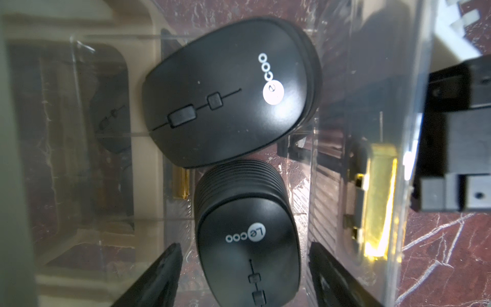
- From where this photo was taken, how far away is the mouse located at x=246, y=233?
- Around 9.4 cm.
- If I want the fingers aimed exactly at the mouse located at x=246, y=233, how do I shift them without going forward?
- That's 0.1 cm to the right and 0.8 cm up.
